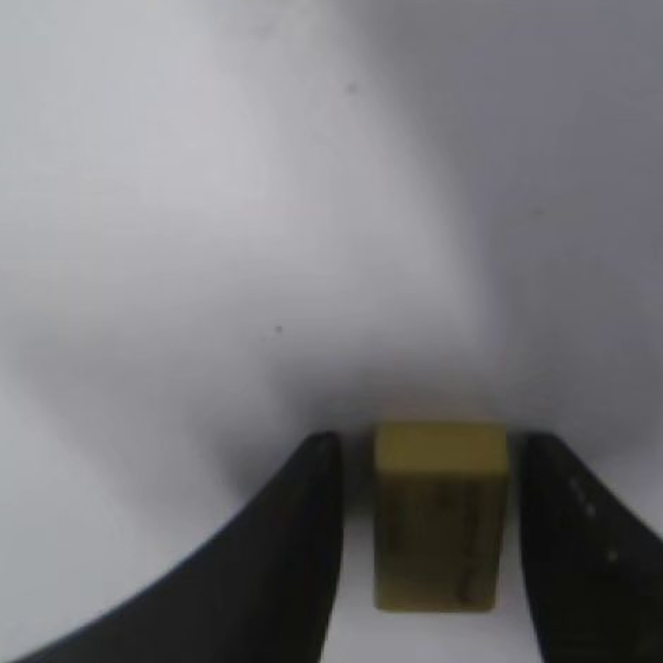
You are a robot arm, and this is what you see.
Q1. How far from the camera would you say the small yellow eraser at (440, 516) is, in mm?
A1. About 112 mm

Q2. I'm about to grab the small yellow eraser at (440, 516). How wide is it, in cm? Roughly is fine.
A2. About 2 cm

